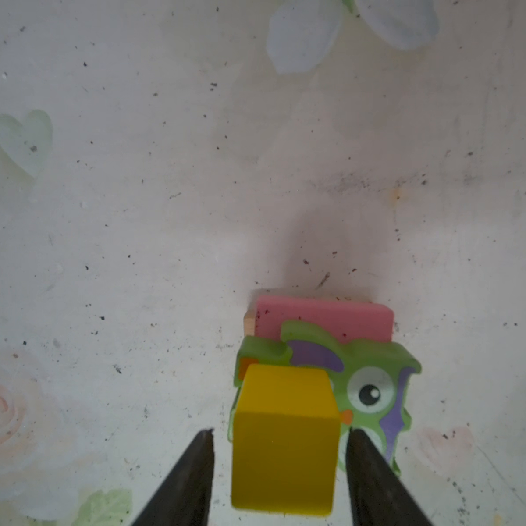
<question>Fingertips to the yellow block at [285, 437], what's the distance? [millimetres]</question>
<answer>Close to 16 millimetres.</answer>
